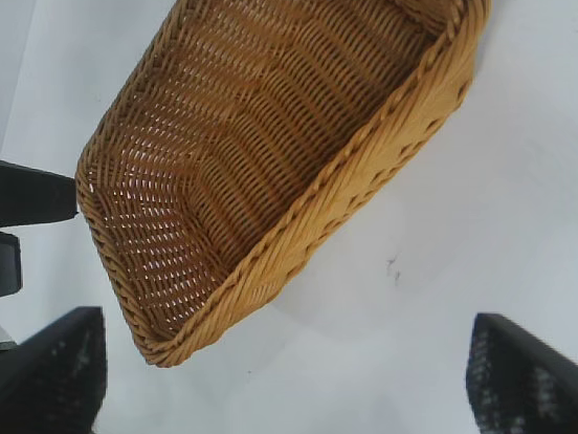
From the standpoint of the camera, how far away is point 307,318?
13.80 inches

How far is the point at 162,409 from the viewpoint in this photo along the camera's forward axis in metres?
0.432

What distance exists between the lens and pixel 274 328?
367 mm

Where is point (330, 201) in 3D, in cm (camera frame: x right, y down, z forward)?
(2.1, -0.8, 26.9)

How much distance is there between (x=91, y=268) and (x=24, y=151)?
206mm

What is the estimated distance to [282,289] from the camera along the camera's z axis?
1.211 feet

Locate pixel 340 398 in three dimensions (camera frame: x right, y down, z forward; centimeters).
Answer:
(3.1, 11.0, 32.9)

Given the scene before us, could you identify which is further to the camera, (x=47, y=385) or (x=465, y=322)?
(x=465, y=322)

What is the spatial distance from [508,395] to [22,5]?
713 mm

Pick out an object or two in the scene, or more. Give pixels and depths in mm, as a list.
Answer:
- whole basket (285, 146): 374 mm

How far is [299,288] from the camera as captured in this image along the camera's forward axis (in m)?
0.357

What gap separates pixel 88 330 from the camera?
110 mm

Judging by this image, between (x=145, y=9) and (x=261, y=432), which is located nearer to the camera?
(x=261, y=432)

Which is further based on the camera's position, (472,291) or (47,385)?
(472,291)

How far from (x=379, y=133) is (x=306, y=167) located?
0.119 metres

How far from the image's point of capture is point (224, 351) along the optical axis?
0.395 m

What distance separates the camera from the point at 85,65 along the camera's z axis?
1.844 feet

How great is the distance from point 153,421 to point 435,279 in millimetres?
268
